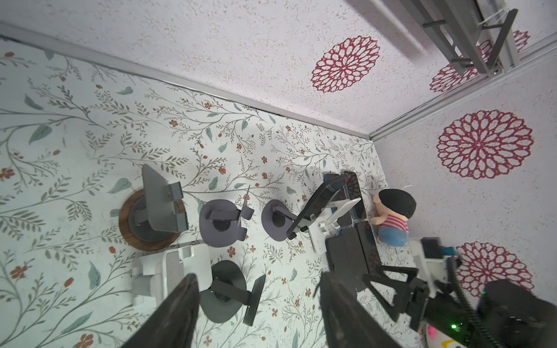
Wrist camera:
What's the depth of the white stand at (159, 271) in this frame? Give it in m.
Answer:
0.208
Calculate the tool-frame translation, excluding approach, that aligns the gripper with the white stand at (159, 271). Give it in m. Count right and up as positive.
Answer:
[-0.107, -0.094]
